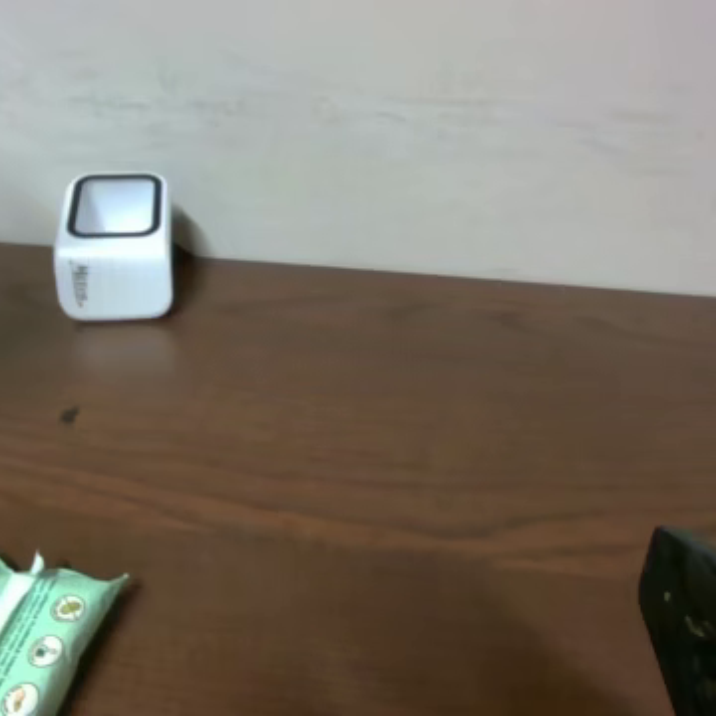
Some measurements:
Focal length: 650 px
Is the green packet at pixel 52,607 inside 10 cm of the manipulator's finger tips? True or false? False.
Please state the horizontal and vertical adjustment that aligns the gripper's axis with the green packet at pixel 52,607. 10.0 cm left; 12.5 cm down.
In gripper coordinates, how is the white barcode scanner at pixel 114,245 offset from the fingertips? 14.6 cm left; 5.5 cm down; 40.4 cm forward.
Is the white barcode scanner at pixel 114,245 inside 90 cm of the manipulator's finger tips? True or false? True.
